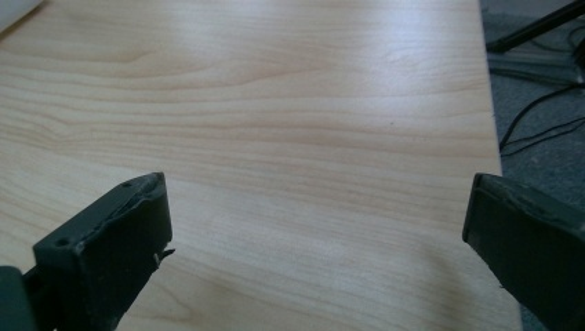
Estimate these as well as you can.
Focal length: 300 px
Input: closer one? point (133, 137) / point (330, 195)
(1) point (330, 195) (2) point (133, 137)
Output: (1)
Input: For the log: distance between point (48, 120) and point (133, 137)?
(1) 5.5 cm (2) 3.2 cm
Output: (1)
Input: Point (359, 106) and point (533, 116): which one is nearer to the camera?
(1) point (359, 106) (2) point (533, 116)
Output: (1)
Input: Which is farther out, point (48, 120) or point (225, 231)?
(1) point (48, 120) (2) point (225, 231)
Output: (1)
